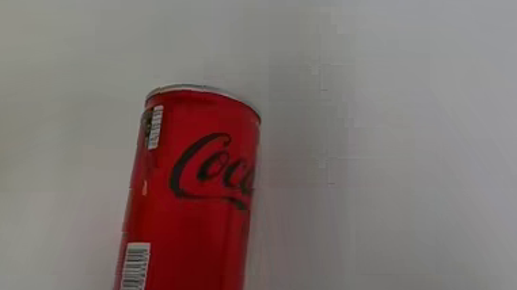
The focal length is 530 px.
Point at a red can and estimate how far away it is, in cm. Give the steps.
Position in the image: (182, 256)
Edge pixels: (126, 213), (248, 228)
Apparent span = √((248 − 126)² + (228 − 213)²) = 123 px
Actual span ≈ 4.9 cm
Depth = focal length × actual span / apparent span = 530 × 4.9 / 123 = 21.1 cm
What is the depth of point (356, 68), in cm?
26.7
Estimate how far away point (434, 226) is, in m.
0.24
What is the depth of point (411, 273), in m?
0.24
